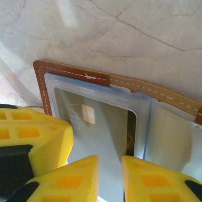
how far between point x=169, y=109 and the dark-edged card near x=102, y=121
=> 3.5 centimeters
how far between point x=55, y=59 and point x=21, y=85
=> 5.6 centimeters
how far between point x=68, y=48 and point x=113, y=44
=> 3.0 centimeters
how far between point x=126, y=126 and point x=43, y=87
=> 6.9 centimeters
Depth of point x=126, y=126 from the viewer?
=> 7.8 centimeters
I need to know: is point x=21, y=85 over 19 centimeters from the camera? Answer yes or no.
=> No
